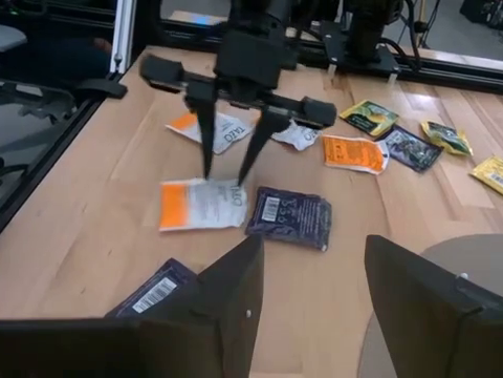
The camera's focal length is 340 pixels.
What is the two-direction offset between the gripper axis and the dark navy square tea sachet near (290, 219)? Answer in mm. 7 mm left / 81 mm down.
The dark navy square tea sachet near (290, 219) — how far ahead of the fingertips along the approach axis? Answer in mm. About 192 mm.
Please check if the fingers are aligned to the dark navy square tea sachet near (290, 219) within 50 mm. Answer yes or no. No.
